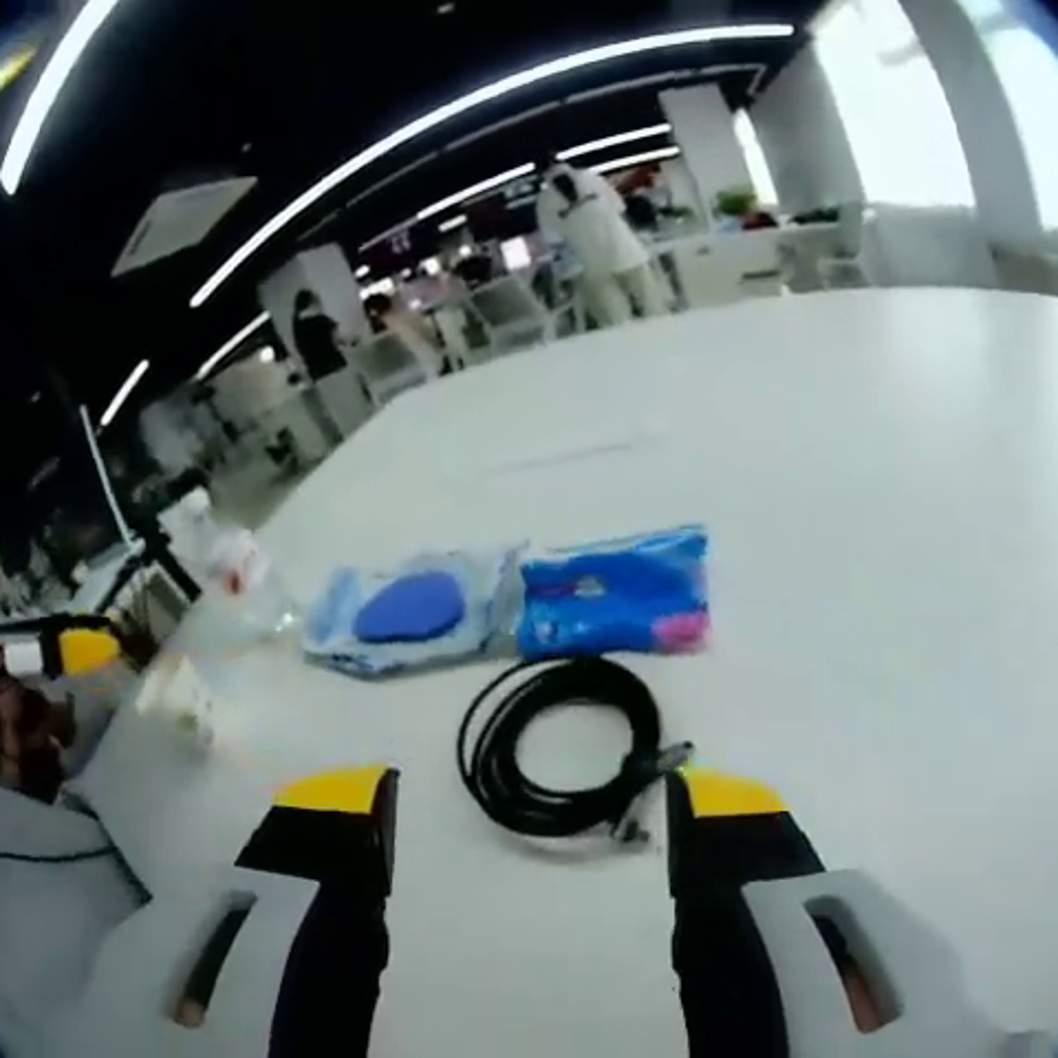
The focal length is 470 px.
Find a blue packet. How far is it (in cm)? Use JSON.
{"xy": [627, 594], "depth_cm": 29.7}
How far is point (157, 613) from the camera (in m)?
1.523
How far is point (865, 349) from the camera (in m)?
0.471
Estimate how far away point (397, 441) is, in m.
0.824
